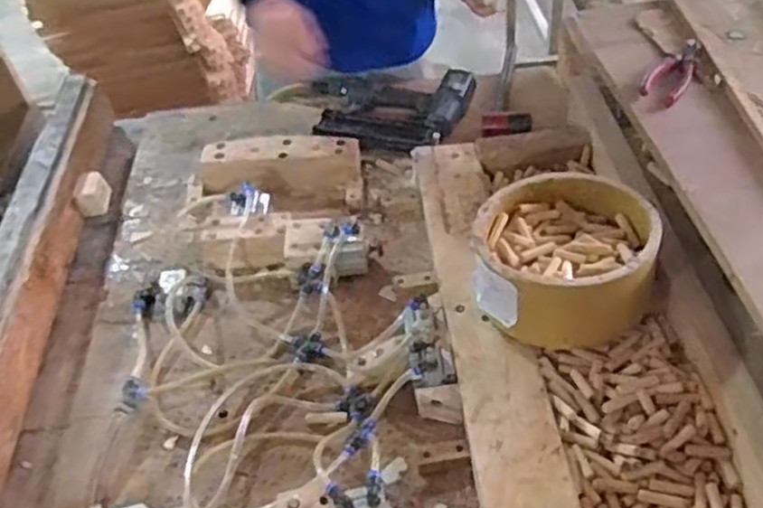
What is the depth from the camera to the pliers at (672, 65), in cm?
100.6
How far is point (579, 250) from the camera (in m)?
0.82
